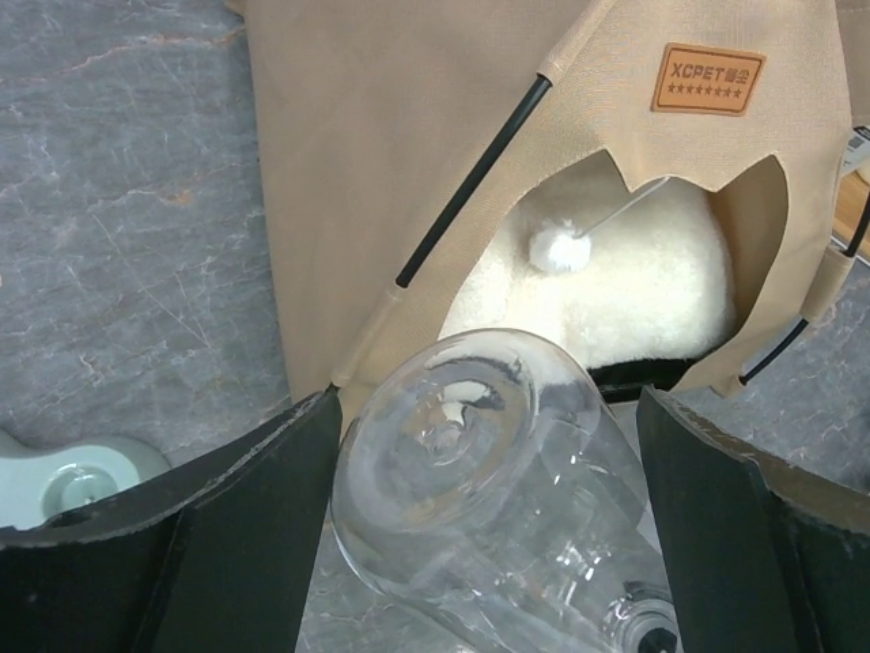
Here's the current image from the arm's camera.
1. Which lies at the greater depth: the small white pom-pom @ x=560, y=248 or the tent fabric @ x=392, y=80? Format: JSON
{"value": "small white pom-pom"}
